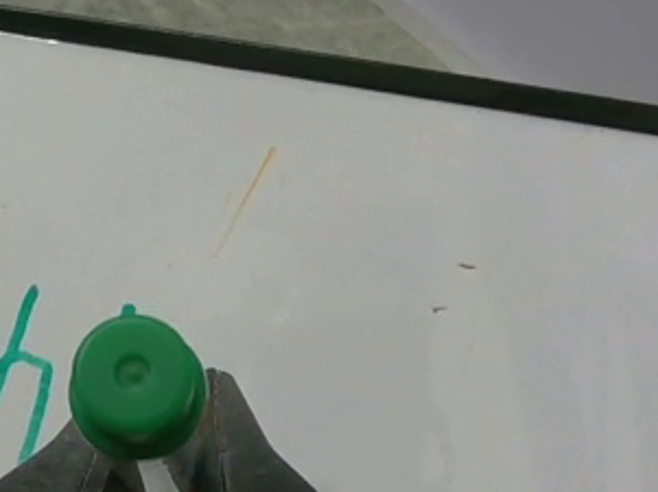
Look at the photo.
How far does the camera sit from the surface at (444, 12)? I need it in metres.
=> 0.561 metres.
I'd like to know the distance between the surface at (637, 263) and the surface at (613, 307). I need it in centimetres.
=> 1.0 centimetres.
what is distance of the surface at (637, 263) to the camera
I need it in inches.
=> 7.0 inches.
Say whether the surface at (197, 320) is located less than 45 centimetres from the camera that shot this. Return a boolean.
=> True
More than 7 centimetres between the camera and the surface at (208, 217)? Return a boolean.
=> True
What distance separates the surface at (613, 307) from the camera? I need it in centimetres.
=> 17.7 centimetres.
